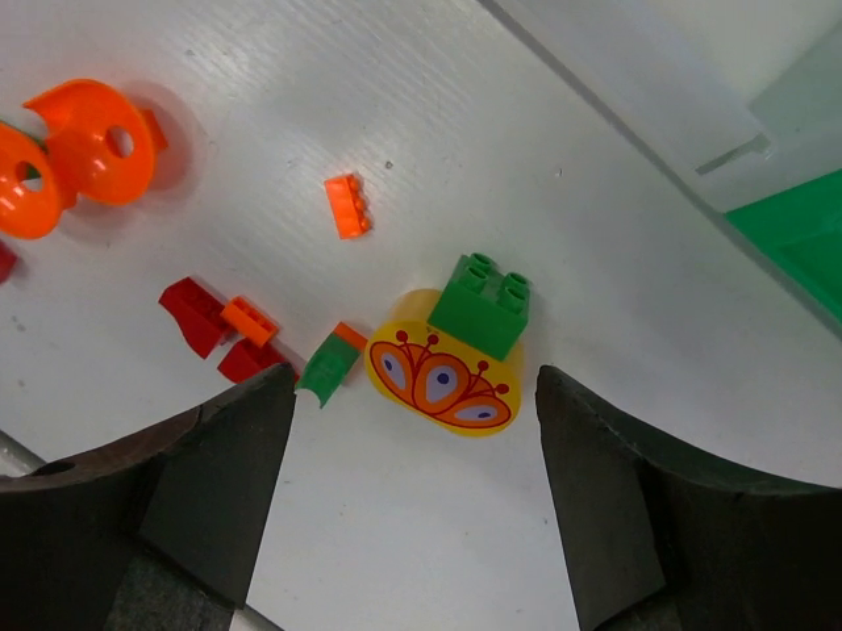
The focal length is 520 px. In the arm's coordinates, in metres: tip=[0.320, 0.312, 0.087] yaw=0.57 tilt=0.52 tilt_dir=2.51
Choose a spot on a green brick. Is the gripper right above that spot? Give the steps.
Green brick: at (480, 309)
Where the gripper would land: (441, 320)
Offset right in the image: about 0.014 m
Offset up in the image: about 0.005 m
Image right, in the arm's axes = (cos(yaw), sin(yaw)) = (cos(0.57), sin(0.57)) = (0.842, 0.540)
Image up, in the arm's axes = (-sin(yaw), cos(yaw)) = (-0.540, 0.842)
Move = offset right * image right + offset up * image up = 0.014 * (0.842, 0.540) + 0.005 * (-0.540, 0.842) = (0.009, 0.012) m
Goal = tip + move = (0.320, 0.312) + (0.009, 0.012) = (0.329, 0.324) m
Distance to move = sqrt(0.009^2 + 0.012^2) = 0.015 m
Lined up (within 0.02 m)? 0.015 < 0.02, so yes
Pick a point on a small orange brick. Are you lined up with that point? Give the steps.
Small orange brick: at (241, 314)
Where the gripper would land: (441, 320)
Offset right in the image: about -0.097 m
Offset up in the image: about -0.015 m
Image right, in the arm's axes = (cos(yaw), sin(yaw)) = (cos(0.57), sin(0.57)) = (0.842, 0.540)
Image up, in the arm's axes = (-sin(yaw), cos(yaw)) = (-0.540, 0.842)
Move = offset right * image right + offset up * image up = -0.097 * (0.842, 0.540) + (-0.015) * (-0.540, 0.842) = (-0.074, -0.065) m
Goal = tip + move = (0.320, 0.312) + (-0.074, -0.065) = (0.246, 0.247) m
Distance to move = sqrt((-0.074)^2 + (-0.065)^2) = 0.098 m
Lined up (within 0.02 m)? 0.098 >= 0.02, so no
